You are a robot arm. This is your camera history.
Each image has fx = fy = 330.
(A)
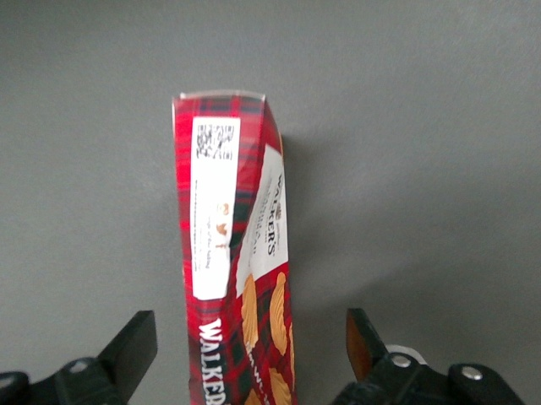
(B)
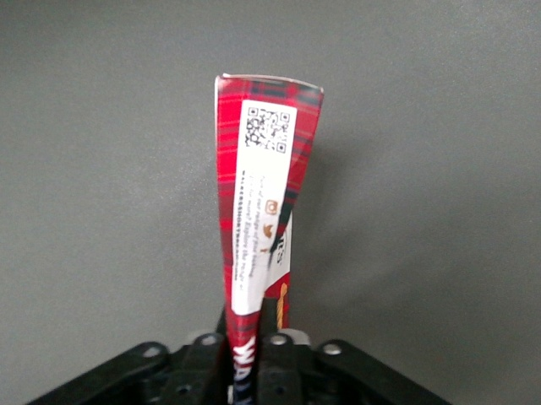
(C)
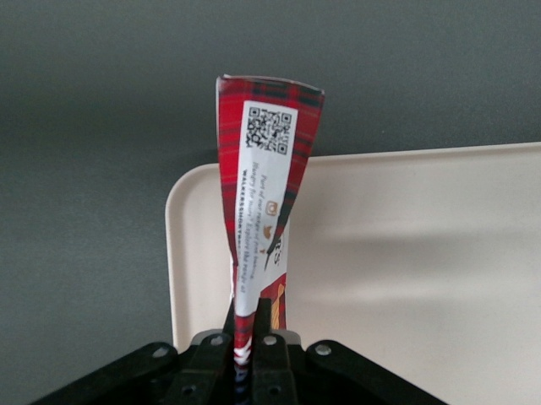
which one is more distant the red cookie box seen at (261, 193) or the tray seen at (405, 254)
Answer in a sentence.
Given the red cookie box seen at (261, 193) and the tray seen at (405, 254), the farther one from the lens is the tray.
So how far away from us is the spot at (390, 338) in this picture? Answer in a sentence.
The camera sees the spot at (390, 338) at a depth of 236 mm.
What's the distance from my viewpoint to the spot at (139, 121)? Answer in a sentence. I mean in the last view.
The estimated depth of the spot at (139, 121) from the camera is 241 mm.
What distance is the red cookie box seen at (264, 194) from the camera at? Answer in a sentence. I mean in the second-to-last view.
The image puts the red cookie box seen at (264, 194) at a depth of 107 mm.
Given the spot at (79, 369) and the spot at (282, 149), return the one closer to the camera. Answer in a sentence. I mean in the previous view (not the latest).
Measured from the camera, the closer of the spot at (79, 369) and the spot at (282, 149) is the spot at (282, 149).
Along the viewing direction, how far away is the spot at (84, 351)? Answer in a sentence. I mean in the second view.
Along the camera's viewing axis, the spot at (84, 351) is 222 mm out.
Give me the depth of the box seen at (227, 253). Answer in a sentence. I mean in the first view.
The depth of the box seen at (227, 253) is 127 mm.
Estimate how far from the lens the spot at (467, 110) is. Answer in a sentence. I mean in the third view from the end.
The camera sees the spot at (467, 110) at a depth of 220 mm.
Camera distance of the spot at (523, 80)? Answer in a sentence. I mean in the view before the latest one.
Along the camera's viewing axis, the spot at (523, 80) is 212 mm out.
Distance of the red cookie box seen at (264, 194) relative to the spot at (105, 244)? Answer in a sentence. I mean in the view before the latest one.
The spot at (105, 244) and the red cookie box seen at (264, 194) are 164 mm apart.
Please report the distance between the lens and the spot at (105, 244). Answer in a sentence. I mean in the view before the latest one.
The z-distance from the camera to the spot at (105, 244) is 223 mm.
